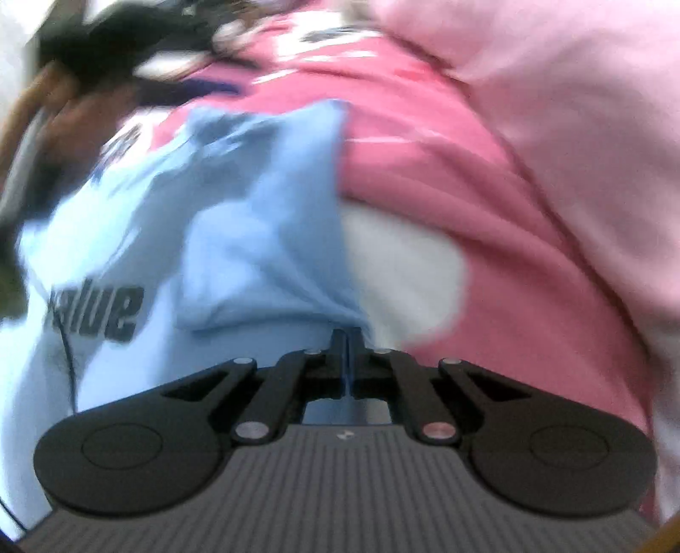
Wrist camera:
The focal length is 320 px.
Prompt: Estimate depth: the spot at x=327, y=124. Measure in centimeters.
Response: Around 21.6 cm.

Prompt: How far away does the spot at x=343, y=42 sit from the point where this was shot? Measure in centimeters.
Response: Around 39.5 cm.

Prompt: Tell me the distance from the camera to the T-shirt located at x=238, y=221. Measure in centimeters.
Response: Around 19.2 cm.

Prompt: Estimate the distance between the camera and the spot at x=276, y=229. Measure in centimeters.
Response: Around 17.2 cm.

